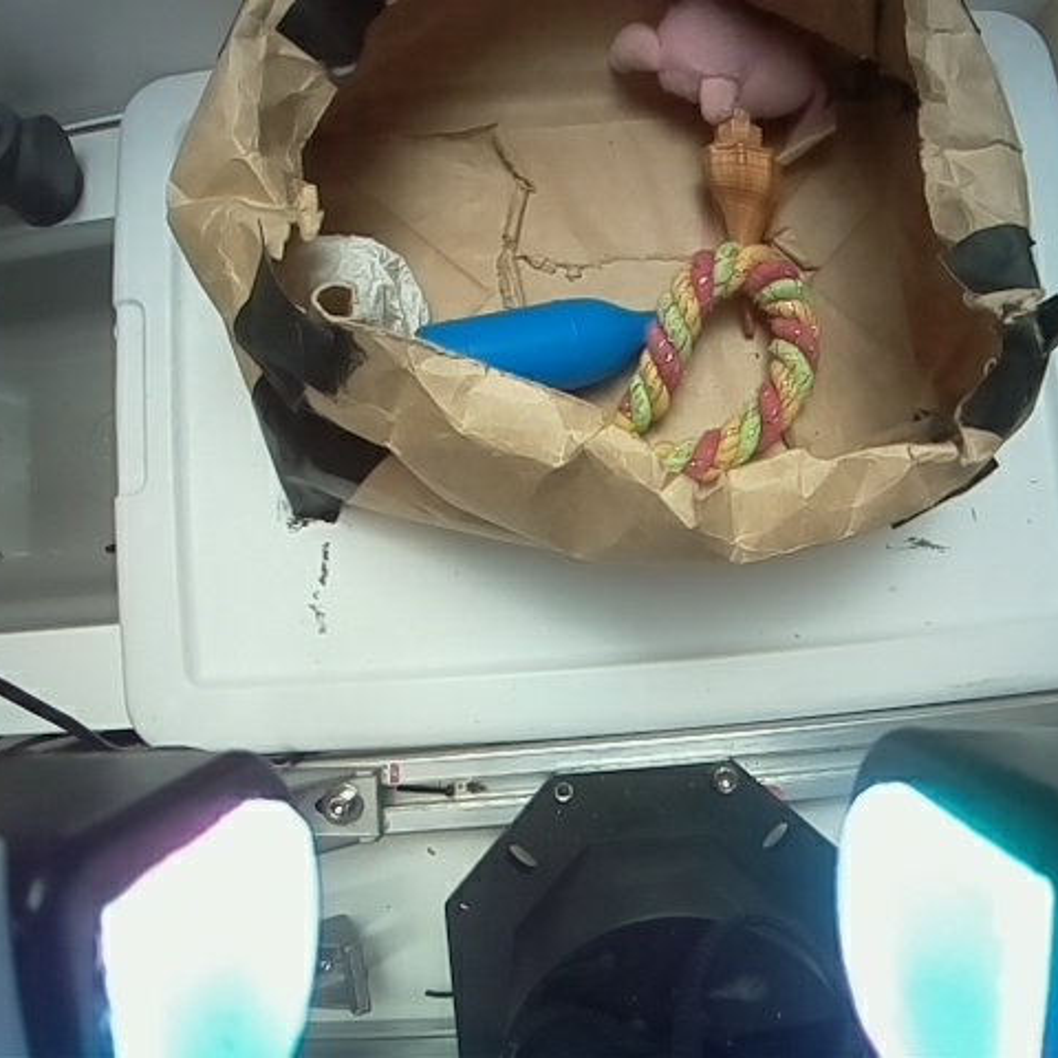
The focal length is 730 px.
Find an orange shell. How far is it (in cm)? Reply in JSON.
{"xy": [741, 188], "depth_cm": 27.0}
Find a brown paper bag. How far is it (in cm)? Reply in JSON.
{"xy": [521, 455], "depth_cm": 18.5}
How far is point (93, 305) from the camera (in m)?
0.324
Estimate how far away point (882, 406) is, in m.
0.287
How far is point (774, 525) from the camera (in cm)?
18.8
